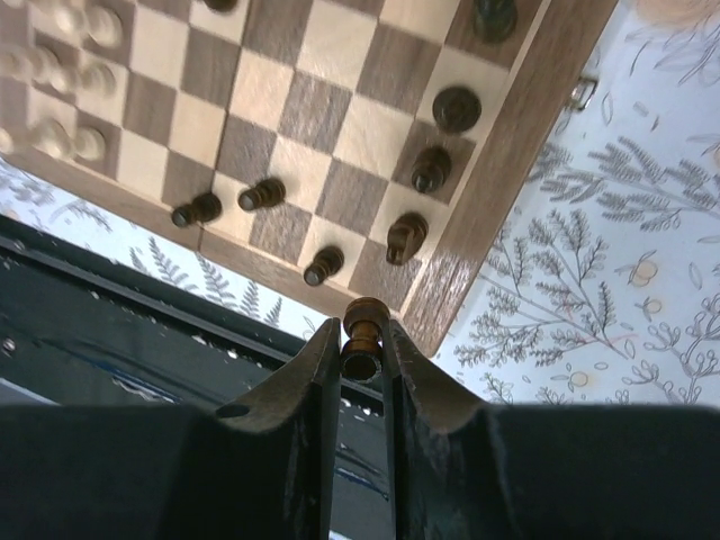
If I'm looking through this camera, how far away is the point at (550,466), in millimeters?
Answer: 31mm.
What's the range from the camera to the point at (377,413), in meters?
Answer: 0.289m.
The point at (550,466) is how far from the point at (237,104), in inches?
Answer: 8.7in.
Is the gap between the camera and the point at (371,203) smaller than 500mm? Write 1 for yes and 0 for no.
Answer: 1
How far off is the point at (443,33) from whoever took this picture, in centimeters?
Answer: 18.1cm.
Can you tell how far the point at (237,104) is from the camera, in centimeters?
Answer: 21.4cm.
